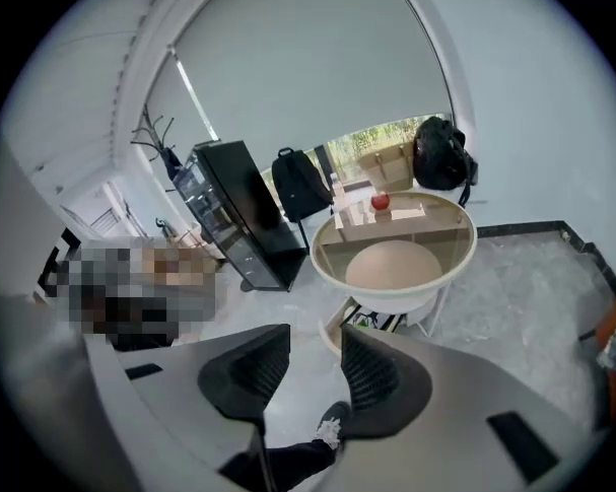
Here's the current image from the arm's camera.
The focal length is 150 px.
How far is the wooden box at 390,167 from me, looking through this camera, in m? Roughly 0.779 m.
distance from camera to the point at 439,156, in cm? Roughly 52.9 cm.
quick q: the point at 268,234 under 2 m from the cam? Yes.
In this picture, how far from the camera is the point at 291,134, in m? Roughly 0.989 m.
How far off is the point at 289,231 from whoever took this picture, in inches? Roughly 51.4 in.
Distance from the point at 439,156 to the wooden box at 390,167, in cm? Roughly 29.0 cm.
